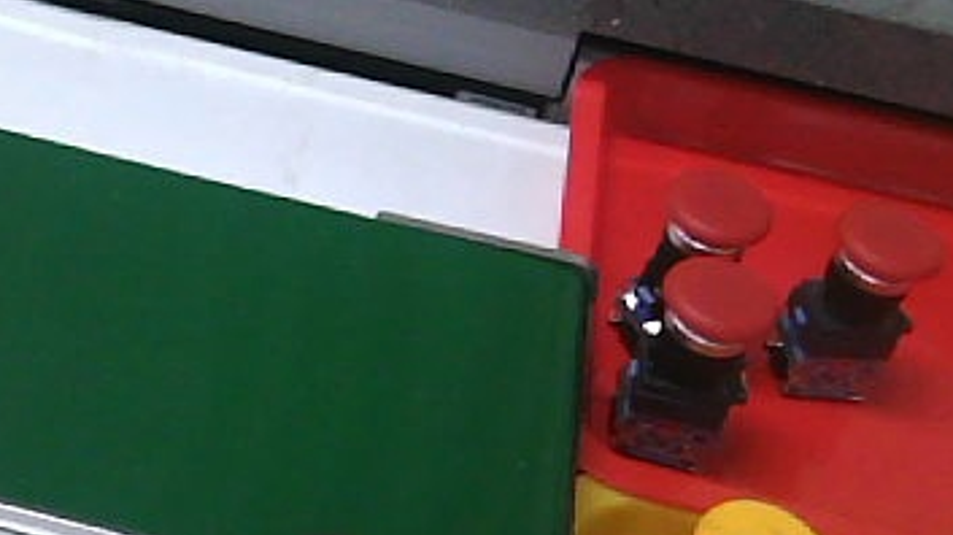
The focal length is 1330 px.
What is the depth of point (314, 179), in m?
0.58
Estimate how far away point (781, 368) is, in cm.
51.7
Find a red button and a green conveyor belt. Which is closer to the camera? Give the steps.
Red button: at (719, 209), depth ≈ 47.2 cm
Green conveyor belt: at (198, 366), depth ≈ 40.6 cm
Compare the depths: 40.6 < 47.2
Answer: green conveyor belt
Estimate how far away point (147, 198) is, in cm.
45.3
